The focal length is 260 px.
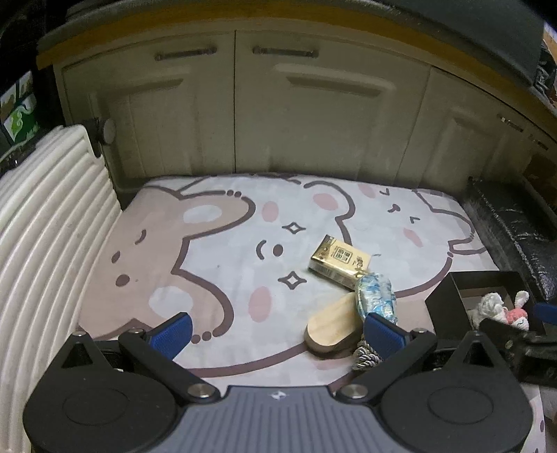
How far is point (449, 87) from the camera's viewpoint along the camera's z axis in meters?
0.349

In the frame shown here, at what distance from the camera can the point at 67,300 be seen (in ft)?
0.918

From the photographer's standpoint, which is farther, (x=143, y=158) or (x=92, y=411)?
(x=143, y=158)

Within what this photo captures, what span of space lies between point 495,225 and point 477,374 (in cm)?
54.8

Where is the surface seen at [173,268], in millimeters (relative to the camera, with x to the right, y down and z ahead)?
(-149, 21, 352)

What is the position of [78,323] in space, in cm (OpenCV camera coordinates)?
(-29.0, 10.2, 28.6)

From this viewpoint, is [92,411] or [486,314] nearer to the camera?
[92,411]

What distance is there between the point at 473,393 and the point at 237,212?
0.419m

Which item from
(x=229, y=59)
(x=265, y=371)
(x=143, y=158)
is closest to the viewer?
(x=265, y=371)

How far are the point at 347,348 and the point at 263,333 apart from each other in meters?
0.103

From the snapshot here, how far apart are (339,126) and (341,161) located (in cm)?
8.0

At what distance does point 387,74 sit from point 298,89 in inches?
6.60

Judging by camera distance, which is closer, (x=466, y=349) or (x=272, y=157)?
(x=466, y=349)

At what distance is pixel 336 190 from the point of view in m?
0.487

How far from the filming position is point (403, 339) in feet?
0.312

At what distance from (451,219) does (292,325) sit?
0.441 metres

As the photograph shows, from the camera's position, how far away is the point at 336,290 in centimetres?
34.4

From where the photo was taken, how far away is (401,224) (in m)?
0.449

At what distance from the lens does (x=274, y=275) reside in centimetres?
35.4

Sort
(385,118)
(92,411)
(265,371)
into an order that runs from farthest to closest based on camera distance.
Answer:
(385,118), (265,371), (92,411)

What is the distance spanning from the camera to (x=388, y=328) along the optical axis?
112mm

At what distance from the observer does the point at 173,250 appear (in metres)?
0.374

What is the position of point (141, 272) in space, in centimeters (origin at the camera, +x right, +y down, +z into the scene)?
(-20.1, 2.8, 34.5)
